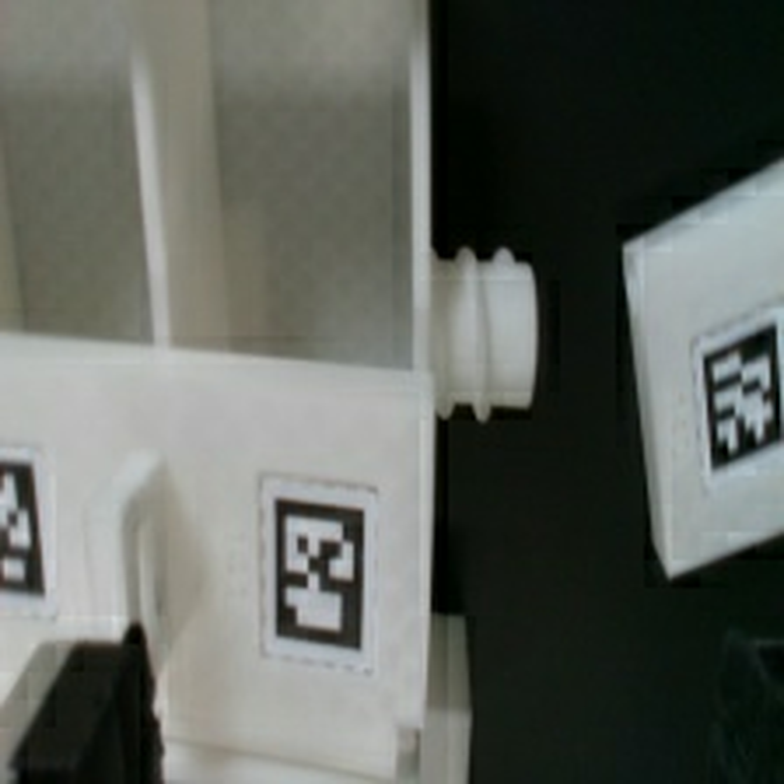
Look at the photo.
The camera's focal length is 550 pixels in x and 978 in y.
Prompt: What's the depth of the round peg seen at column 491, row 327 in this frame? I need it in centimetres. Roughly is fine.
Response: 13 centimetres.

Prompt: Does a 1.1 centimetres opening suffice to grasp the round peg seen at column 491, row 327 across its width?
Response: No.

